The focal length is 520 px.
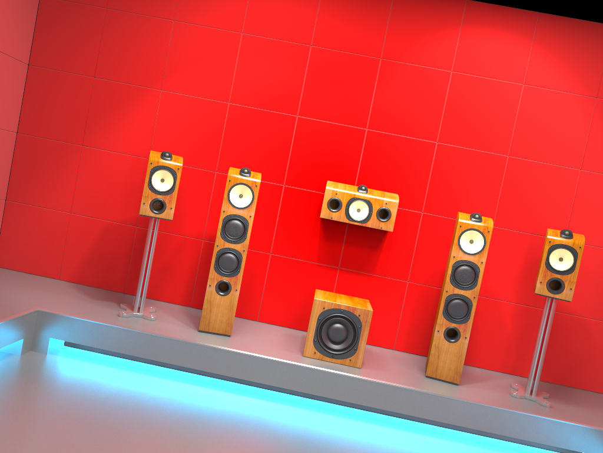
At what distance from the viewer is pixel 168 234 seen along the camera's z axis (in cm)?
379

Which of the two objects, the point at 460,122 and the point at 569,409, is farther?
the point at 460,122

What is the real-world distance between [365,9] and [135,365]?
281cm

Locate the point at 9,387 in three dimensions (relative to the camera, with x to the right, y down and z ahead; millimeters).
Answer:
(-1423, 785, 2547)

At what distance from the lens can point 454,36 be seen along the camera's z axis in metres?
3.62

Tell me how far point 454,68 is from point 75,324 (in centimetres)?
297

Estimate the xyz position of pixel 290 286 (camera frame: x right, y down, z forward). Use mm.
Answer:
(-78, 430, 3754)

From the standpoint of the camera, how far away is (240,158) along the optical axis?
3.74m

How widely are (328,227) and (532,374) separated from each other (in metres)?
1.60

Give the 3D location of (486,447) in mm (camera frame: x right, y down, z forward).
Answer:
(1045, 1252, 2957)

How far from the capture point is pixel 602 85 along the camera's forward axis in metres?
3.58

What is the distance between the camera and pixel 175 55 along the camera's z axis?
3737mm

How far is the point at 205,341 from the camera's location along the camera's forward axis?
121 inches

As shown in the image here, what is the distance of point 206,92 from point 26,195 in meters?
1.54

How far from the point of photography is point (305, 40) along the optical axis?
368 centimetres

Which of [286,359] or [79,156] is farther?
[79,156]

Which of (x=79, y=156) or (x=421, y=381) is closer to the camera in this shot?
(x=421, y=381)

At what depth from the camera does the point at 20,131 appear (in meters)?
3.82

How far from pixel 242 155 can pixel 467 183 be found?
1600 millimetres

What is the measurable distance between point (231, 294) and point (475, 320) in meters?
1.74

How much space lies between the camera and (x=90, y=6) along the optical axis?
12.3 ft
